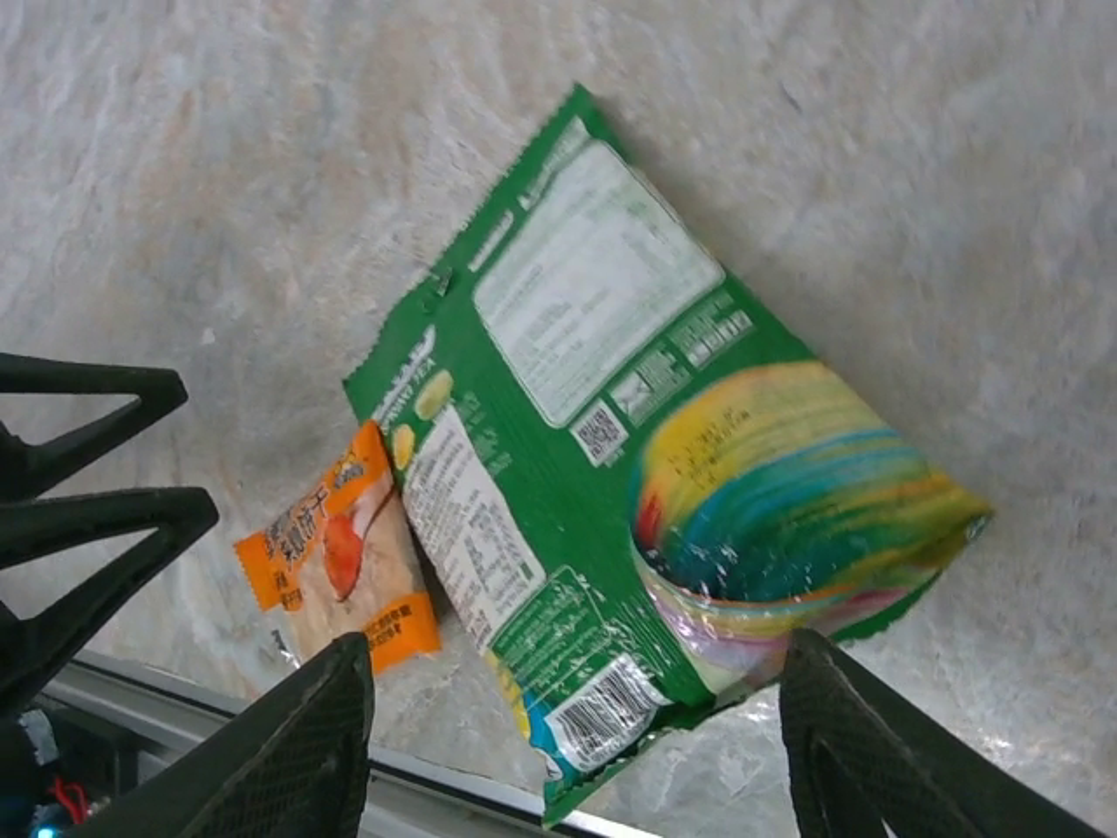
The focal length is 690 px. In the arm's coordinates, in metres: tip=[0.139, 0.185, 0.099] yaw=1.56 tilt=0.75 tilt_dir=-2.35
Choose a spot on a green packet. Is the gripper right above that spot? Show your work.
Green packet: pixel (650, 489)
Spot straight below the gripper: (735, 592)
Offset right in the image ~ -0.019 m
Offset up in the image ~ 0.021 m
Image right, in the arm's axes = (cos(yaw), sin(yaw)) = (cos(1.56), sin(1.56)) = (0.011, 1.000)
Image up, in the arm's axes = (-sin(yaw), cos(yaw)) = (-1.000, 0.011)
Move = offset right * image right + offset up * image up = -0.019 * (0.011, 1.000) + 0.021 * (-1.000, 0.011) = (-0.021, -0.019) m
New position = tip + move = (0.139, 0.185) + (-0.021, -0.019) = (0.118, 0.166) m
Distance to move = sqrt((-0.021)**2 + (-0.019)**2) = 0.028 m
Lined up (within 0.02 m)? 0.028 >= 0.02, so no
